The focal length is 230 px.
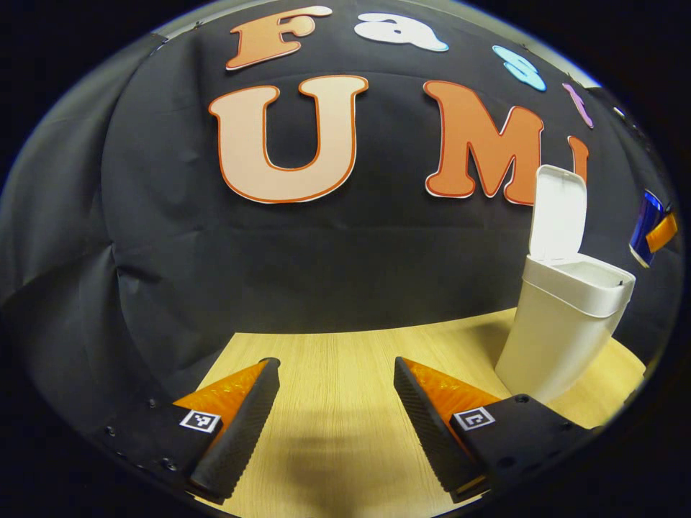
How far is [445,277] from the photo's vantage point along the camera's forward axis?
53.9 cm

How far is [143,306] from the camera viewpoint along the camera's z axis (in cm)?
34.7

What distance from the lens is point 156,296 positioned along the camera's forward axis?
0.374m

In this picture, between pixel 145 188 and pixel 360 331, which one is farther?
pixel 360 331

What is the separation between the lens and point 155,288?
1.230 feet

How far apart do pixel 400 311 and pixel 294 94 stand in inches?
24.31

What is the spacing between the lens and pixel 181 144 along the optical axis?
34.7 cm

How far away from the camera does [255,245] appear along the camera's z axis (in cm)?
44.9

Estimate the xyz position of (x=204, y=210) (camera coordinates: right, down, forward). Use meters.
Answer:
(-0.296, -0.119, 0.413)

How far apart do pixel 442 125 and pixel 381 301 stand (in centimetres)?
49.0

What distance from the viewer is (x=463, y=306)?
584 millimetres

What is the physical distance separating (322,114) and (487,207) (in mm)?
459

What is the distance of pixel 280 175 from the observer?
0.401 metres

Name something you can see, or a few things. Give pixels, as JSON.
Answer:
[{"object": "table", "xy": [335, 346]}, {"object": "garbage bin", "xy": [557, 323]}]

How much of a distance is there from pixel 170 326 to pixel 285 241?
352 millimetres

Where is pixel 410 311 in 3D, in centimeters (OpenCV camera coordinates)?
(16.8, 15.3, 55.9)

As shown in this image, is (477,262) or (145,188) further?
(477,262)
